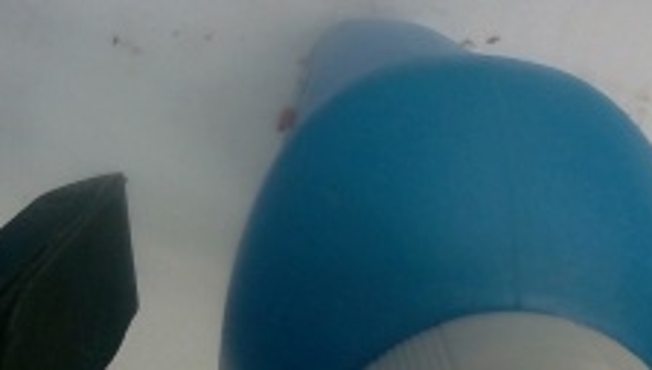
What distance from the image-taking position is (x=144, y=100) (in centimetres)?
22.1

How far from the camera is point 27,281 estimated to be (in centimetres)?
6.9

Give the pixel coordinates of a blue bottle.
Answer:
(467, 208)

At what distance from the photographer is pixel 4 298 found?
0.215 ft

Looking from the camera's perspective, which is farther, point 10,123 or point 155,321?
point 155,321

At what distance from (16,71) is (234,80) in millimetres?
76

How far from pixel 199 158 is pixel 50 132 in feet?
0.17

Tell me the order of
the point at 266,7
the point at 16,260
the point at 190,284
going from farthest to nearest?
the point at 190,284, the point at 266,7, the point at 16,260

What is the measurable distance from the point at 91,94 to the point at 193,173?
45 mm

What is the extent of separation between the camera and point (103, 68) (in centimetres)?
21.7

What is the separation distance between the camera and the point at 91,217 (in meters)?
0.08

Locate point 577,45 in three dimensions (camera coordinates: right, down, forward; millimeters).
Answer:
(88, -49, 219)

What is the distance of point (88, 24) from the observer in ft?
0.70

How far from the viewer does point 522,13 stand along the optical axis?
215 mm

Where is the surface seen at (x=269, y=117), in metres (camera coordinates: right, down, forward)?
(-0.020, -0.024, 0.224)

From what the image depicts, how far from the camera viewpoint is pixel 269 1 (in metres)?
0.21

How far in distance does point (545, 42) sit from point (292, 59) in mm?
88

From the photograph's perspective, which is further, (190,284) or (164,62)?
(190,284)
